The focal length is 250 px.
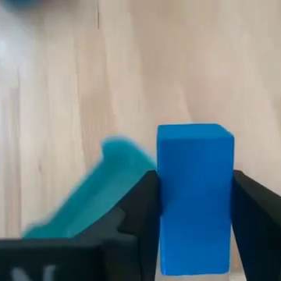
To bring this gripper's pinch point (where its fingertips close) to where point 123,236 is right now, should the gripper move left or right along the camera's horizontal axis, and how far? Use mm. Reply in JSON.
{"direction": "left", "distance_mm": 25}

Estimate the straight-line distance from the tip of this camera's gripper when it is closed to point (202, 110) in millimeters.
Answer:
204

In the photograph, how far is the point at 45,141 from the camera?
0.352 m

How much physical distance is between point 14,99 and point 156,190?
0.363 meters

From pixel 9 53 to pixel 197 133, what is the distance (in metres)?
0.413

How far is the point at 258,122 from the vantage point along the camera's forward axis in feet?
0.896

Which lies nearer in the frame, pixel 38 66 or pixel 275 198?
pixel 275 198

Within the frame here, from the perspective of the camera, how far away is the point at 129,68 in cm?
34.4

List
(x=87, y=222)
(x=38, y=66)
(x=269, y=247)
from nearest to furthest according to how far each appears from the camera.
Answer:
(x=269, y=247) < (x=87, y=222) < (x=38, y=66)

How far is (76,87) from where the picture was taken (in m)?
0.361

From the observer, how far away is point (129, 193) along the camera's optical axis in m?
0.082

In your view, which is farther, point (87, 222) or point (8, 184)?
point (8, 184)

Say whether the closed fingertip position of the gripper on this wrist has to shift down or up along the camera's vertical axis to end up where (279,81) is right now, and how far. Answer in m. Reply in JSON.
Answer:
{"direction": "up", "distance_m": 0.087}

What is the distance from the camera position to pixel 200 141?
9.4 cm

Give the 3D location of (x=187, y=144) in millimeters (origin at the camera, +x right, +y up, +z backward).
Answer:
(18, -1, -95)

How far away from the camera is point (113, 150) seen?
0.852 ft

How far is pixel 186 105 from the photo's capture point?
0.999 feet

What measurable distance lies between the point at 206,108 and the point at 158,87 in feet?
0.223

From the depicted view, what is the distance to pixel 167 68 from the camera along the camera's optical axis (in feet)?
1.069

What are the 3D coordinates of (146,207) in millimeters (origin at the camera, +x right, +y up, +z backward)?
(2, -19, -72)

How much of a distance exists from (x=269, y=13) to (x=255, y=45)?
49 millimetres

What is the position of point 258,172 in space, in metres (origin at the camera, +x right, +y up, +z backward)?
(0.126, -0.035, -0.260)

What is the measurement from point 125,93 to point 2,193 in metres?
0.208

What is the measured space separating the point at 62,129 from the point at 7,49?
0.183 meters

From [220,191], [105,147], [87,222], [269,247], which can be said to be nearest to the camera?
[269,247]

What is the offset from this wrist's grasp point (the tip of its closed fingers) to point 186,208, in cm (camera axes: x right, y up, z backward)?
(-0.3, -0.9, 1.0)
